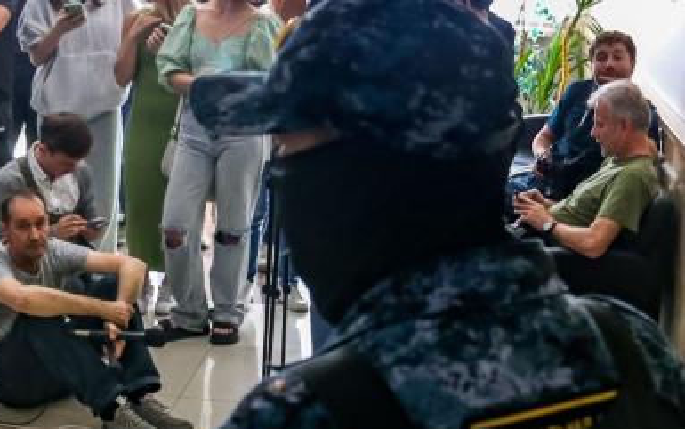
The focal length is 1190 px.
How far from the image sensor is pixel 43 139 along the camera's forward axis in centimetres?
397

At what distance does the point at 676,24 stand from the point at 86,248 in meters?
2.38

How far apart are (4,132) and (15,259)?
42.6 inches

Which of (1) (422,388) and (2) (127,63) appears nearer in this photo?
(1) (422,388)

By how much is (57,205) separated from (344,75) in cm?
325

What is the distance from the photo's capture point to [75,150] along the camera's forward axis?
3.95 m

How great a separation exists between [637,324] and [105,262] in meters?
3.00

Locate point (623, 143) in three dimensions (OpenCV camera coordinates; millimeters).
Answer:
(887, -223, 3911)

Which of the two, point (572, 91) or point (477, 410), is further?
point (572, 91)

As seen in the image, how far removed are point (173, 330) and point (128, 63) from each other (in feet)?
3.44

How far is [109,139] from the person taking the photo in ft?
15.8

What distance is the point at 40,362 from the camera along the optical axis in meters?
3.75

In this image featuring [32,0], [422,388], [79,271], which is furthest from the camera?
[32,0]

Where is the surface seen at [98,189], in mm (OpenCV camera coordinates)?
(-995, -102, 4799)

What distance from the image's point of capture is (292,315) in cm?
489

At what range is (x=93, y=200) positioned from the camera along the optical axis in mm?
4208

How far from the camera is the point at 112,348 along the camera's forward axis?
374 centimetres

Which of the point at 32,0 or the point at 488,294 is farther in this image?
the point at 32,0

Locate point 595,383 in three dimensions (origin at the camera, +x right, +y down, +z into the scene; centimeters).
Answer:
(20, 14, 98)

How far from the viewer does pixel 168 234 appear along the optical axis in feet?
14.7

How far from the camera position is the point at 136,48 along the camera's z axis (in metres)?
4.56

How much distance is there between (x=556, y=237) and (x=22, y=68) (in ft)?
8.58

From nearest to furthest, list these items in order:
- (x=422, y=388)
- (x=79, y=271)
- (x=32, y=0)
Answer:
1. (x=422, y=388)
2. (x=79, y=271)
3. (x=32, y=0)
